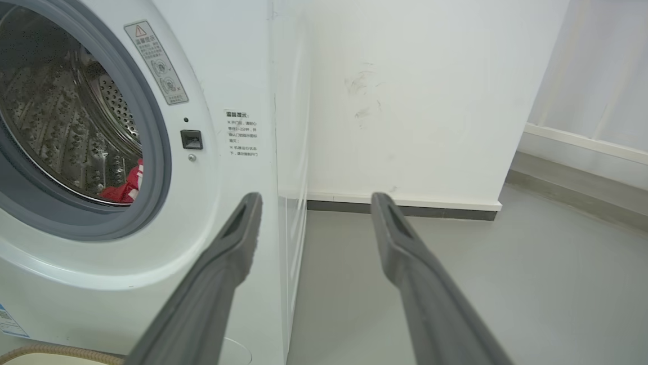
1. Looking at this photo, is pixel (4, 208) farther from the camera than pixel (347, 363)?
Nope.
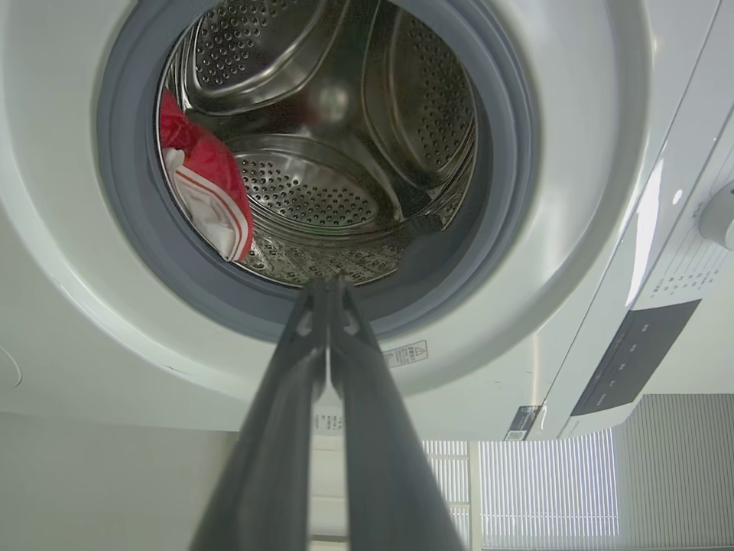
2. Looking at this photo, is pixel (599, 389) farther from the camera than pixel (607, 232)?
Yep.
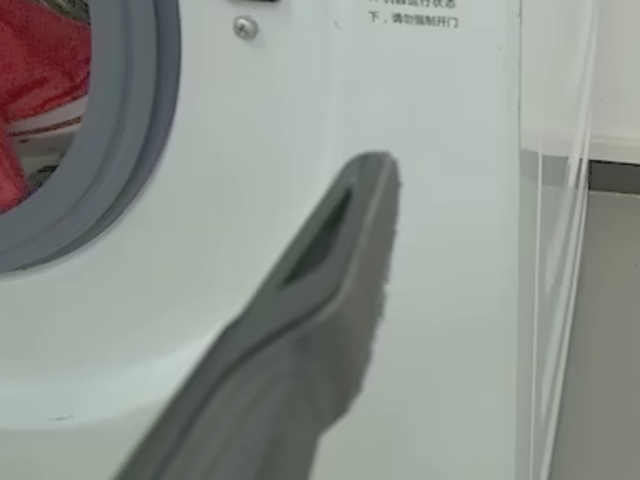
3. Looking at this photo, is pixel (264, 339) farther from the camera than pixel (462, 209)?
Nope.
